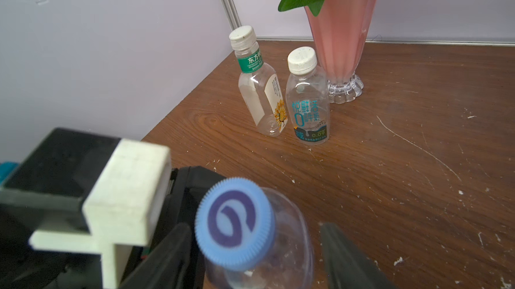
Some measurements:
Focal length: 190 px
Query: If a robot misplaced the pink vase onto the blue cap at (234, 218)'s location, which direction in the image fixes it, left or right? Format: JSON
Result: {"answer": "right"}
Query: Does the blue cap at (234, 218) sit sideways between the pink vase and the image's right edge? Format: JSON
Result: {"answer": "no"}
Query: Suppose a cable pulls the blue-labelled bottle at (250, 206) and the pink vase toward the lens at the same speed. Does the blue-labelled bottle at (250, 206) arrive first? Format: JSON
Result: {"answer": "yes"}
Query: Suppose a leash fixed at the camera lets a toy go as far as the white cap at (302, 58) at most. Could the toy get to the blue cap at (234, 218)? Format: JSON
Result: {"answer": "yes"}
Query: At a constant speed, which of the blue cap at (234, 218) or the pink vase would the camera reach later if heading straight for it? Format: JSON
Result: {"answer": "the pink vase"}
